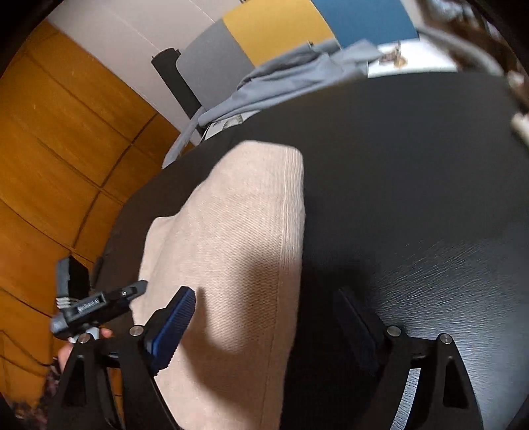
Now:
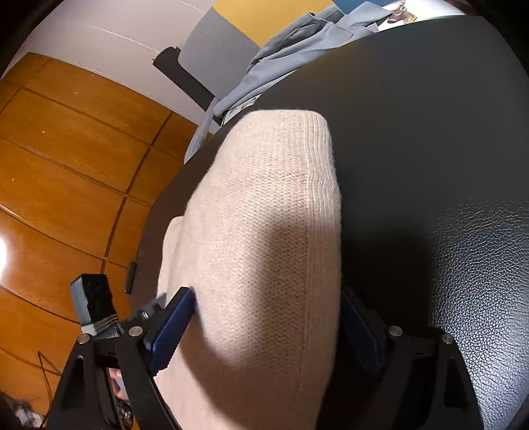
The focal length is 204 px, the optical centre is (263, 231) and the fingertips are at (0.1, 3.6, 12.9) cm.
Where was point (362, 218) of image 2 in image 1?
[321, 239]
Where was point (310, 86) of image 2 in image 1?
[294, 121]
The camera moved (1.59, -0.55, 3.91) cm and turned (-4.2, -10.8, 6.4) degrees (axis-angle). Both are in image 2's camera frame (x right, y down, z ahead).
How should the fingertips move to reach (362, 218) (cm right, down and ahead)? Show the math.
Match in image 1: (321, 239)
Lens distortion: small
Without the rotation = (321, 239) rotated by (4.2, 10.8, -6.4) degrees = (365, 215)
Disparity in x = 365 - 362 = 3 px, too small to triangulate
Depth ≈ 11.4 cm
Right of the camera ≈ 6.0 cm
Down from the camera ≈ -0.8 cm
Offset = (right, down, depth) - fingertips = (6.0, -0.8, 11.4) - (0.1, 3.6, 12.9) = (5.9, -4.4, -1.5) cm
Is that point where the fingertips would close? no
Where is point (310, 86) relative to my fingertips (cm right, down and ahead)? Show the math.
Match in image 1: (294, 121)
Lens distortion: too large to triangulate
Depth ≈ 21.4 cm
Right of the camera ≈ 6.3 cm
Down from the camera ≈ -19.2 cm
Offset = (right, down, depth) - fingertips = (6.3, -19.2, 21.4) - (0.1, 3.6, 12.9) = (6.2, -22.8, 8.5) cm
Is that point where the fingertips would close? no
